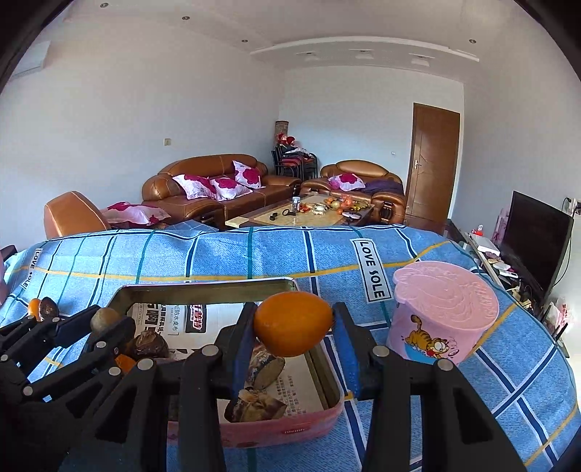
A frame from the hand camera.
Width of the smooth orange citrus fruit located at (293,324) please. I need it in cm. About 3.7 cm.
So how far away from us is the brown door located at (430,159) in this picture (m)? About 3.176 m.
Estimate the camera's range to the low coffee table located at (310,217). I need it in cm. About 160.4 cm.
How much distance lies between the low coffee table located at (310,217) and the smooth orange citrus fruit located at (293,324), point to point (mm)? About 1534 mm.
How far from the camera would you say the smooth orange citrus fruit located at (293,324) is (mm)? About 98 mm.
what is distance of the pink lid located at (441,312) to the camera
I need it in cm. About 13.1 cm.
